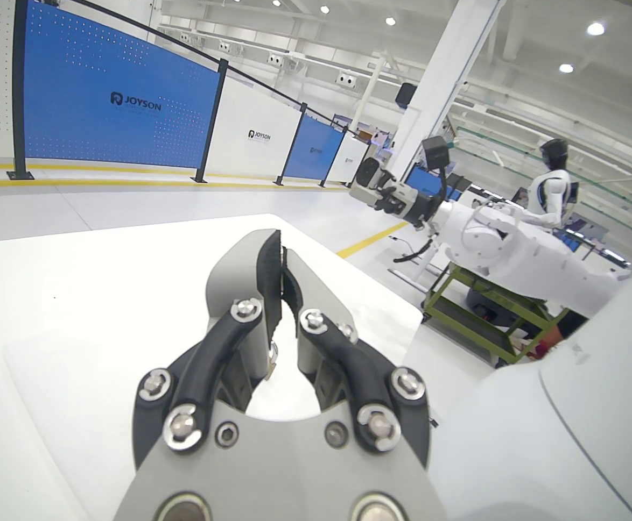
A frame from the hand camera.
Does pixel x=191, y=84 fall at a range of less than 90 centimeters from the camera?
[A] No
[B] Yes
[A] No
Estimate the camera's range to pixel x=112, y=113.
[A] 115.0 centimeters
[B] 163.9 centimeters
[B] 163.9 centimeters
How much distance separates the camera from pixel x=522, y=484?
[A] 5.0 centimeters
[B] 18.7 centimeters
[C] 9.7 centimeters
[B] 18.7 centimeters
Distance of pixel x=59, y=486 from the lens?
[A] 12.2 centimeters
[B] 17.6 centimeters
[B] 17.6 centimeters
Calculate the distance from pixel x=59, y=486 to pixel x=137, y=135.
[A] 239.7 centimeters
[B] 353.6 centimeters
[A] 239.7 centimeters
Estimate how far from the lens pixel x=56, y=9 is.
[A] 109.2 centimeters
[B] 65.5 centimeters
[C] 182.2 centimeters
[A] 109.2 centimeters
